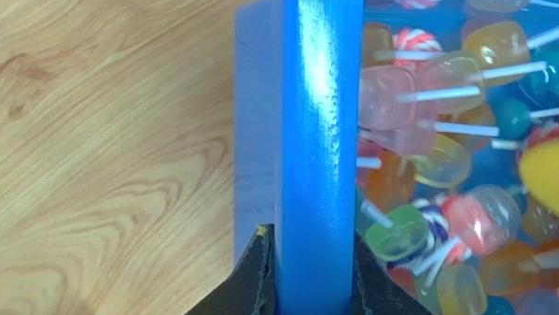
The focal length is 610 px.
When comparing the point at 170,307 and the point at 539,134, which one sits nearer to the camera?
the point at 539,134

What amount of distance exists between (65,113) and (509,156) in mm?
199

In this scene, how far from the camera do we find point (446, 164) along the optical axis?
0.207 meters

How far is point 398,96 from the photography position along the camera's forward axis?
0.197 m

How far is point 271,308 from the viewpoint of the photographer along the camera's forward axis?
9.5cm

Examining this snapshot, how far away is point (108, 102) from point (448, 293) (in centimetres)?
17.7

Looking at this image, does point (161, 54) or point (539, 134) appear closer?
point (539, 134)

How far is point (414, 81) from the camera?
19.8 centimetres

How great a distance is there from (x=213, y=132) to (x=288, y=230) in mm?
196

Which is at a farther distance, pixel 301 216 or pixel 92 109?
pixel 92 109

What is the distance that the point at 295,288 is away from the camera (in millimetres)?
100

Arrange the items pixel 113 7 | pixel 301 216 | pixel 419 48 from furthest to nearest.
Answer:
1. pixel 113 7
2. pixel 419 48
3. pixel 301 216

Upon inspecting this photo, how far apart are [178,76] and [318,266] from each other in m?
0.204

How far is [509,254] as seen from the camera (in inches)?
8.57

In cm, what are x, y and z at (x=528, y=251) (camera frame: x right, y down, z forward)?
(9.3, 3.5, 22.0)

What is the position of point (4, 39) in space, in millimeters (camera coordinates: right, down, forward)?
(-127, -54, 288)

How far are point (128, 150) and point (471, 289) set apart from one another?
0.169 metres

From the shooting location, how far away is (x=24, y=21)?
11.31 inches

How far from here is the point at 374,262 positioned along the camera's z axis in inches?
4.51

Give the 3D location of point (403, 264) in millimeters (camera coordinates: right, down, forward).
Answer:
(43, 37, 206)

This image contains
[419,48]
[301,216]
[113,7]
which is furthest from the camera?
[113,7]

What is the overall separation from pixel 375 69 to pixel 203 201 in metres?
0.131

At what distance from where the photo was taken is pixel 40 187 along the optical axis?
295 mm
